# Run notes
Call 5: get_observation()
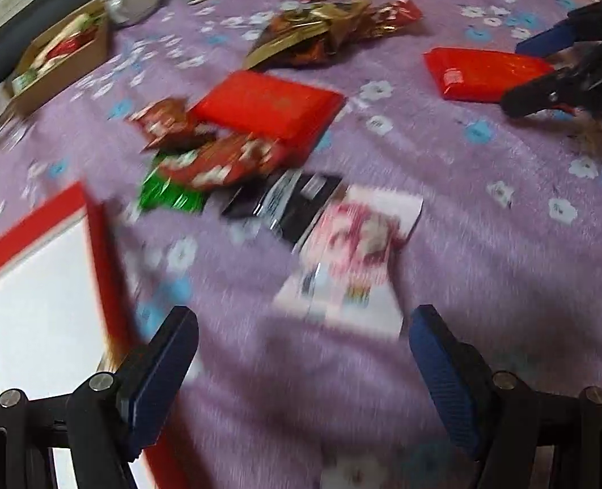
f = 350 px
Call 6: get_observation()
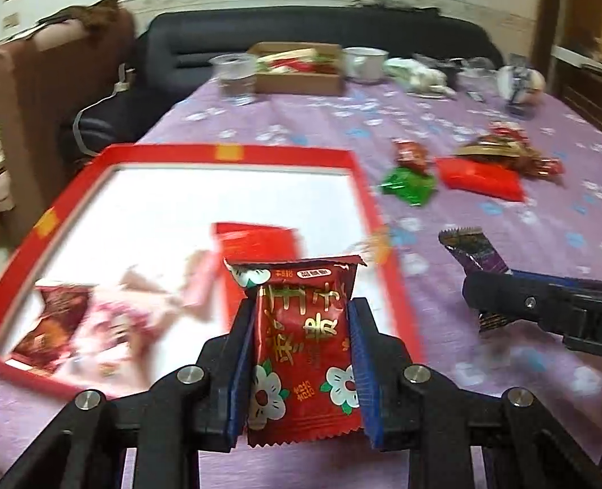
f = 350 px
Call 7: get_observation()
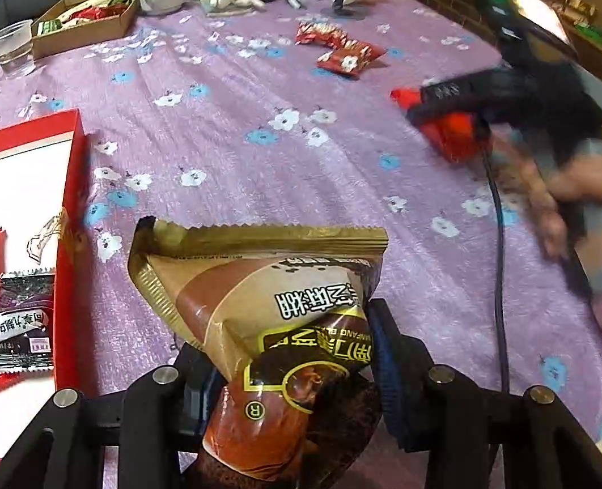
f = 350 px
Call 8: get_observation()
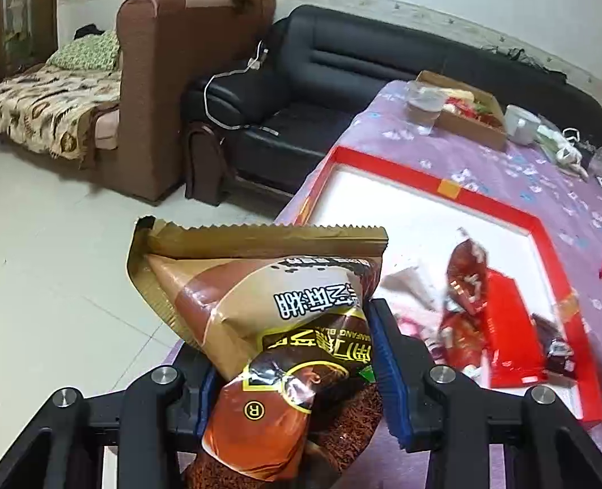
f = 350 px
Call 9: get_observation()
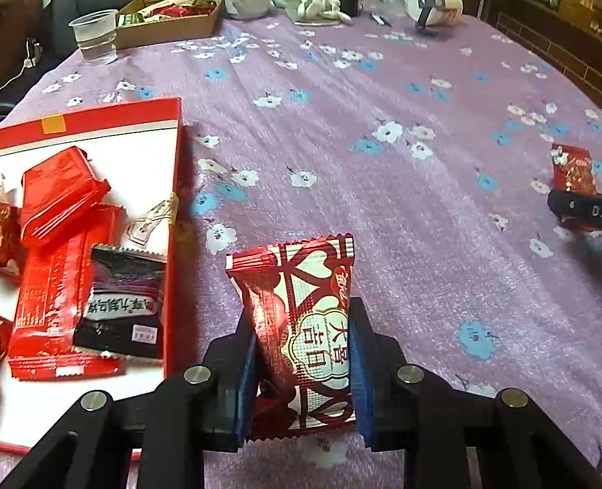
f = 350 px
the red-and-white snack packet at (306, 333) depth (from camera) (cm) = 10.8
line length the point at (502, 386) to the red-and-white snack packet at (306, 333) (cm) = 11.1
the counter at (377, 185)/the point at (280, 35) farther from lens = point at (280, 35)
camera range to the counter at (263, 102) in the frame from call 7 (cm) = 30.0
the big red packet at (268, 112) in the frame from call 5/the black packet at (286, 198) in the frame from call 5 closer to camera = black packet
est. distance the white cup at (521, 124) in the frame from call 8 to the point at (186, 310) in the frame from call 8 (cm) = 73.2
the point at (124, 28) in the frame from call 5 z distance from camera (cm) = 40.1
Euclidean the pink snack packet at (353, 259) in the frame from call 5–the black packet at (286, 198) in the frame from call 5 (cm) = 4.9
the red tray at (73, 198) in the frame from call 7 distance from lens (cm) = 18.9
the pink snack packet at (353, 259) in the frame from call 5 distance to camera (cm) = 14.4
